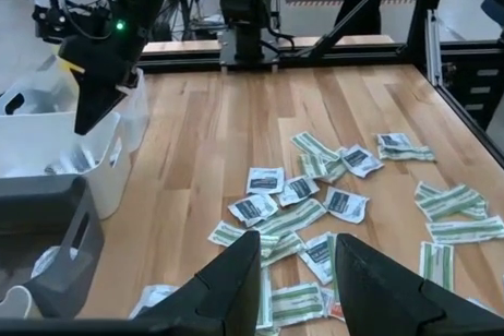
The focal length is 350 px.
### If we keep only the pixel columns to the right of the green-and-white strip packet seen at (452, 232)'s center, is the white packet seen at (346, 204)'s center kept?
Options: yes | no
no

### If the white packet seen at (346, 204) slides right in the image, does the sideways gap between it and the green-and-white strip packet seen at (452, 232) get smaller?
Options: no | yes
yes

